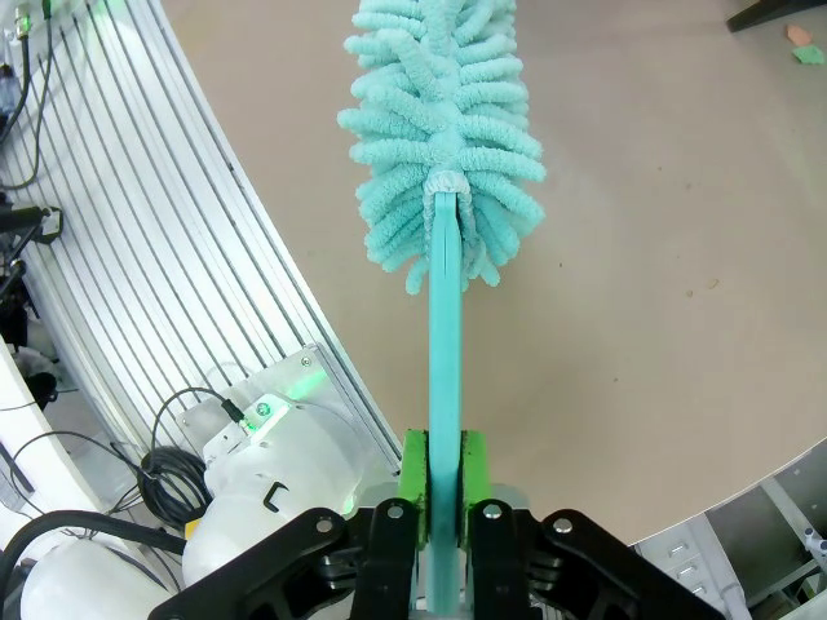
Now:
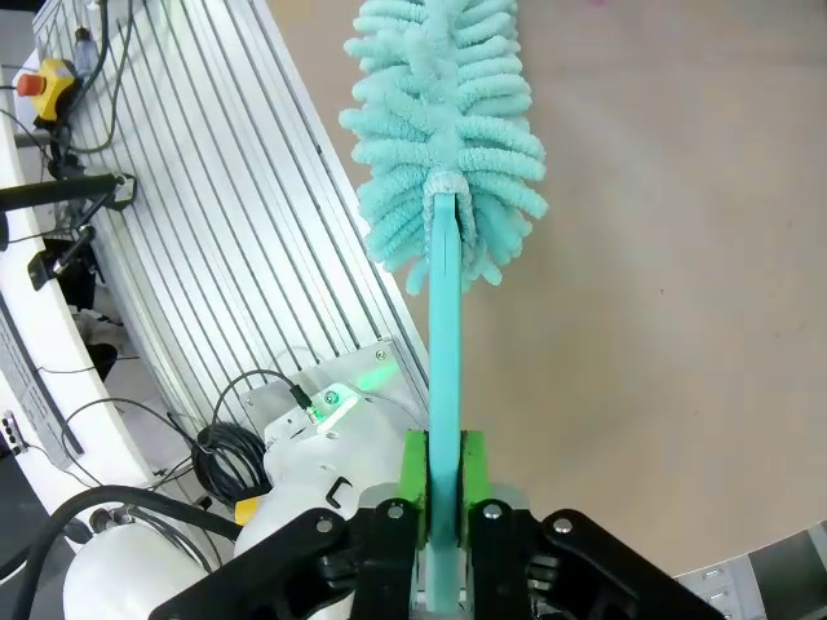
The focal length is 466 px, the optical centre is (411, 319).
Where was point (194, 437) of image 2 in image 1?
[138, 463]
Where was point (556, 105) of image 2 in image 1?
hidden
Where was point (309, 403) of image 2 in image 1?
[241, 416]
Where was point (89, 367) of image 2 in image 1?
[30, 402]
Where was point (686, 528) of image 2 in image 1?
[626, 498]
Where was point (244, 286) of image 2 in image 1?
[170, 307]
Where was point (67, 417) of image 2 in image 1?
[14, 455]
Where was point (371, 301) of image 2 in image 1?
[292, 310]
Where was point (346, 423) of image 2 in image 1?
[279, 431]
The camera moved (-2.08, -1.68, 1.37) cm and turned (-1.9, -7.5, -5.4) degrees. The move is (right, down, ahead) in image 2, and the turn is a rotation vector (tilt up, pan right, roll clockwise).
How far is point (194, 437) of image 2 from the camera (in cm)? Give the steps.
Same point in image 1: (138, 463)
Lens distortion: too large to triangulate
Estimated depth ≈ 67.2 cm
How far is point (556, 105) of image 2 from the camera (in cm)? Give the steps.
Same point in image 1: hidden, so can't triangulate
Estimated depth ≈ 28.0 cm
